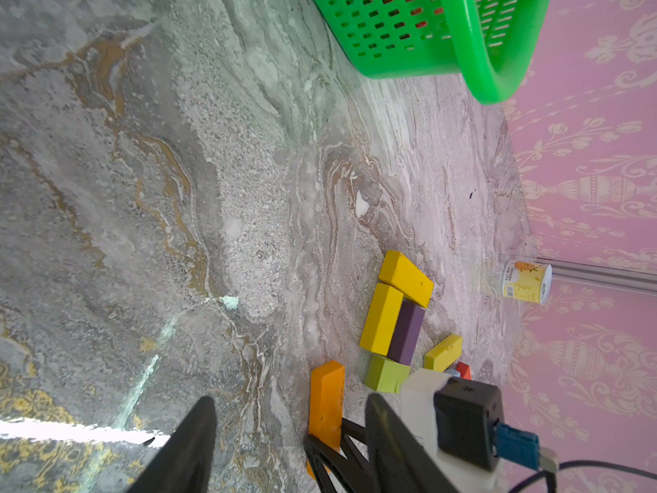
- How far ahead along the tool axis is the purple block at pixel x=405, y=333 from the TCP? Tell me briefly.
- I'd say 17.0 cm.
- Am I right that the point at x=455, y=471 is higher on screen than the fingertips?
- No.
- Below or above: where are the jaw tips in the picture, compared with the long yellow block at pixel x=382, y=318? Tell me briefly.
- In the picture, the jaw tips are below the long yellow block at pixel x=382, y=318.
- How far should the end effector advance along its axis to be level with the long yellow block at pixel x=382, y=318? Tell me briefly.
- Around 14.7 cm forward.
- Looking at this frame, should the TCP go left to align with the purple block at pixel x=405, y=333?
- no
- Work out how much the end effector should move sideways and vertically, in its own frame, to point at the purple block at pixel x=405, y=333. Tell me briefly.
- Move the gripper 12.4 cm right and 12.6 cm down.
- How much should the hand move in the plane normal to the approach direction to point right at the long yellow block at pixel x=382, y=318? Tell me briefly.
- It's 8.7 cm right and 8.8 cm down.
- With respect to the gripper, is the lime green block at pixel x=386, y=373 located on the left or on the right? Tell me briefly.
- It's right for the lime green block at pixel x=386, y=373.
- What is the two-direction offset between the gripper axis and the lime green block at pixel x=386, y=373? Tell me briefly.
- Move the gripper 9.5 cm right and 14.5 cm down.
